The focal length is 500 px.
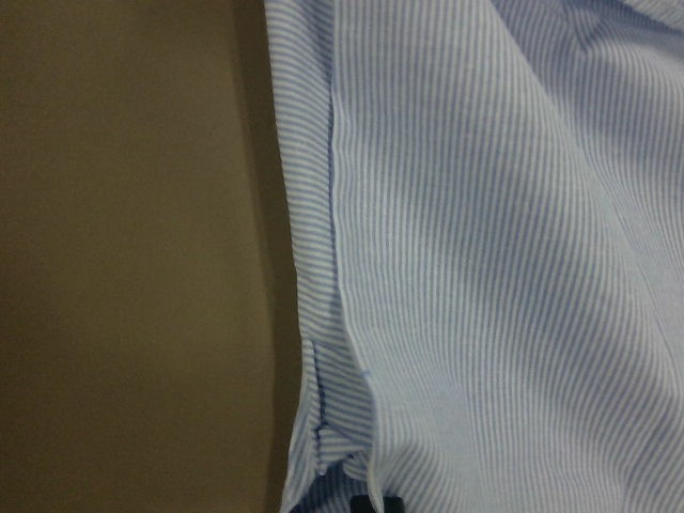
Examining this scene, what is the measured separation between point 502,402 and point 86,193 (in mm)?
162

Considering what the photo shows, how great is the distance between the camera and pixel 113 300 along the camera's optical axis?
15.9cm

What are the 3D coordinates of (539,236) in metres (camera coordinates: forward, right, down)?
(0.176, 0.070, -0.008)

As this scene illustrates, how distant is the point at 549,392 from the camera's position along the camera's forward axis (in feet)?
0.618

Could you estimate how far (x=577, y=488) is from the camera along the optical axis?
0.614 feet

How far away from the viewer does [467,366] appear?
183mm

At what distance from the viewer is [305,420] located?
0.533ft

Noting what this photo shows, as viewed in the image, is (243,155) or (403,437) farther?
(243,155)

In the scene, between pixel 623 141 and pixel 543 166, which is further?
pixel 623 141

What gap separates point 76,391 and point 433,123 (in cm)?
14.6

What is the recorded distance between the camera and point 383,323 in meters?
0.173

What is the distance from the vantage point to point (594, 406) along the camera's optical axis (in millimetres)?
189

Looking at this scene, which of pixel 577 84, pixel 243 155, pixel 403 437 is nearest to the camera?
pixel 403 437

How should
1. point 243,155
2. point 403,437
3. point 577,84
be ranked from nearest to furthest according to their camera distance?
point 403,437, point 243,155, point 577,84

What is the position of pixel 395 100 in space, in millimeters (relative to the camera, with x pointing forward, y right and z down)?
(174, 19, -55)

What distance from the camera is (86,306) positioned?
15.7 cm

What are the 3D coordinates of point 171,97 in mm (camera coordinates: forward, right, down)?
(171, -59, -56)

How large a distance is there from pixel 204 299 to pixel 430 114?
10.0 centimetres

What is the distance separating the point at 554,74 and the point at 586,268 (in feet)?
0.295

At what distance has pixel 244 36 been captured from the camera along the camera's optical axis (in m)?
0.180

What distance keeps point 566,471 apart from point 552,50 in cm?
17.1

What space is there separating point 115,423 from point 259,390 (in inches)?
1.79

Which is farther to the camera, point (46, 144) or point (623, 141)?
point (623, 141)
